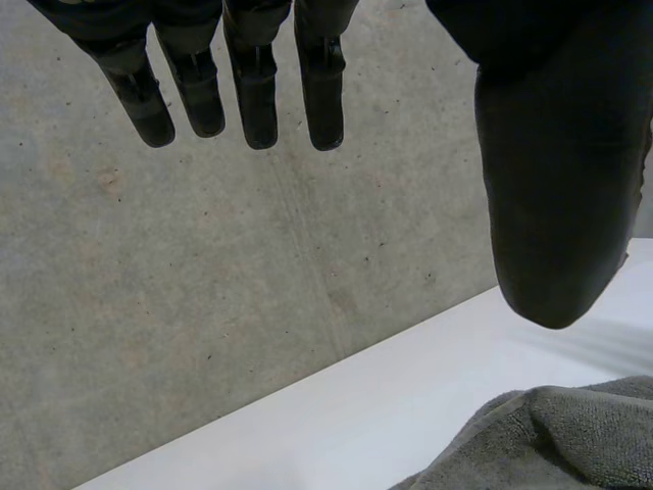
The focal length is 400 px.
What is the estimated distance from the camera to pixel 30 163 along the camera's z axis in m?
0.546

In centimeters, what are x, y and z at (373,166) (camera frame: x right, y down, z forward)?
(8.3, -14.6, 71.6)

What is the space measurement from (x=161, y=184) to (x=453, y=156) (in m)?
0.526

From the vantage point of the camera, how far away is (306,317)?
0.688 metres

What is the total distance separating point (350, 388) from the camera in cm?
61.7

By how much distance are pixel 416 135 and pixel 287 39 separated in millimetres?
281

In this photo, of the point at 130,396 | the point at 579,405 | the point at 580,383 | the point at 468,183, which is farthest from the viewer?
the point at 468,183

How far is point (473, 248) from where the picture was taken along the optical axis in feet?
2.609

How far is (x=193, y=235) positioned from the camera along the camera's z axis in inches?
24.45

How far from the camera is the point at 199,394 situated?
63.5cm

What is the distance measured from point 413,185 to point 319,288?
259mm

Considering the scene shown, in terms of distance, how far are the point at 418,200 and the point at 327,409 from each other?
40.3cm

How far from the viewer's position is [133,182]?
58.9 centimetres

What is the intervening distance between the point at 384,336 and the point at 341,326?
88mm

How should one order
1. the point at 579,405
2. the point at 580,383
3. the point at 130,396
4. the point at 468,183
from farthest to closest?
the point at 468,183, the point at 130,396, the point at 580,383, the point at 579,405

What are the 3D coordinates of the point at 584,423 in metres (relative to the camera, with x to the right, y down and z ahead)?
(0.198, 0.135, 0.306)

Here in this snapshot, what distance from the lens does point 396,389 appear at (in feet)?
1.912

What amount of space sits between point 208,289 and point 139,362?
149 millimetres

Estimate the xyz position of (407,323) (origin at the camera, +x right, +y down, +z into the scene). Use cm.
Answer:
(15.1, 14.0, 75.3)

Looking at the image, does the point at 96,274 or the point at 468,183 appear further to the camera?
the point at 468,183

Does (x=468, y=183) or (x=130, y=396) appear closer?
(x=130, y=396)

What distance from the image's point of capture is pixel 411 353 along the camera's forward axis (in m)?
0.666
